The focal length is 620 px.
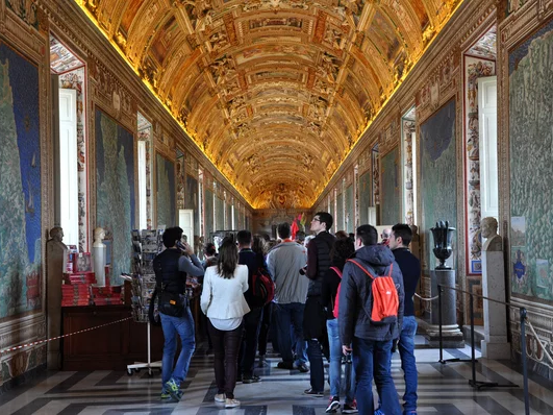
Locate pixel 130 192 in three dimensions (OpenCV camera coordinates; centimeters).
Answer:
(-378, -39, 1611)

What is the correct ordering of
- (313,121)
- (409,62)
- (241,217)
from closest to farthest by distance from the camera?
(409,62) < (313,121) < (241,217)

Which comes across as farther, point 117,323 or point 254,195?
point 254,195

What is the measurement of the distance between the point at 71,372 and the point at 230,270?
4.22m

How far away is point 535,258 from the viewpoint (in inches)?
359

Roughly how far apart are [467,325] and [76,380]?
25.0ft

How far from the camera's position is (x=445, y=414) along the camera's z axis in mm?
6809

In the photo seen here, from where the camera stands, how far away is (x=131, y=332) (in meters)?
9.86

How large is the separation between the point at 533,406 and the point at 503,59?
19.0 ft

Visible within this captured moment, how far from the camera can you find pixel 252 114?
109ft

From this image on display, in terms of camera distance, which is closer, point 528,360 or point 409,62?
point 528,360

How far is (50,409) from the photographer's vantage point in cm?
741

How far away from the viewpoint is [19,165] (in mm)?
9164

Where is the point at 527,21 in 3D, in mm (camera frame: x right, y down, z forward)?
(3766, -2790, 9344)

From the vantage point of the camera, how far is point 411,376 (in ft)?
21.2

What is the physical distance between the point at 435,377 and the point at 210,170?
25.4 m

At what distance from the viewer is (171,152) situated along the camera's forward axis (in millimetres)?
22141

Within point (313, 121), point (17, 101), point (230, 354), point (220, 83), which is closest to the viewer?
point (230, 354)

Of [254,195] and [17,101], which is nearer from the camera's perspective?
[17,101]

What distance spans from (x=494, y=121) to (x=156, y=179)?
1069cm

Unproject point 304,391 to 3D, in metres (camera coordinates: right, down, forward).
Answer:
(0.36, 2.35, 7.95)

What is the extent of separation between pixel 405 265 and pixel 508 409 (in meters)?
2.04

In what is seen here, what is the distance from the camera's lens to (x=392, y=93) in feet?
64.8
